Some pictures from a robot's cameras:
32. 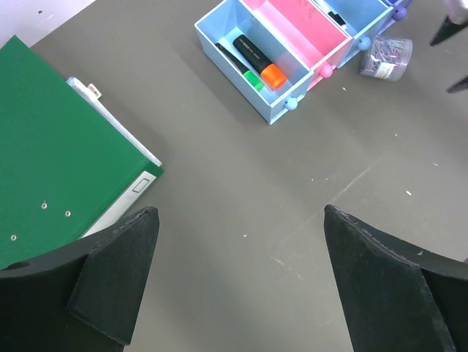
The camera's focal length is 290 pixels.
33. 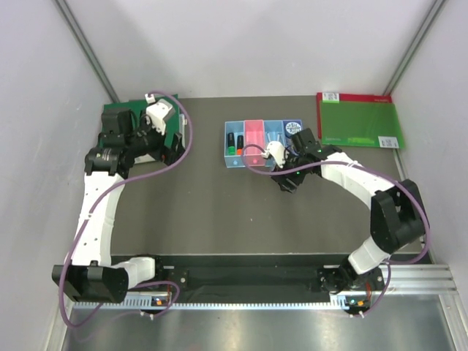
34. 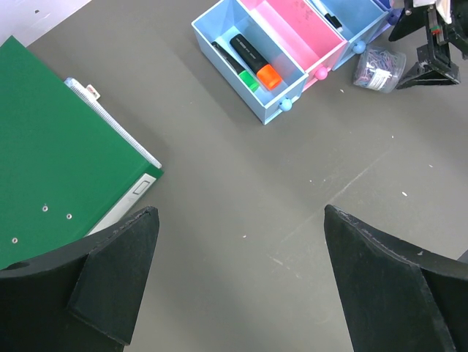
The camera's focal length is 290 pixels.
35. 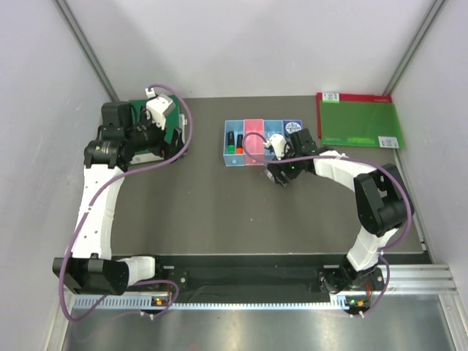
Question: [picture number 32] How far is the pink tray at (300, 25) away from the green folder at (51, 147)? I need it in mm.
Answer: Somewhere around 406 millimeters.

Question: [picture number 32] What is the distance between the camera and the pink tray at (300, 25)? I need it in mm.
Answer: That's 451 millimeters.

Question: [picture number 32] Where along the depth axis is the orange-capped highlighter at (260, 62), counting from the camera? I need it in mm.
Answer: About 441 millimeters from the camera.

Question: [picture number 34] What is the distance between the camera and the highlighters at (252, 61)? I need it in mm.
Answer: It's 447 millimeters away.

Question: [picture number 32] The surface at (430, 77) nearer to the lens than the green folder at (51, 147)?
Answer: no

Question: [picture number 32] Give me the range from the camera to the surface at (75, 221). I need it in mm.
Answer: About 351 millimeters from the camera.

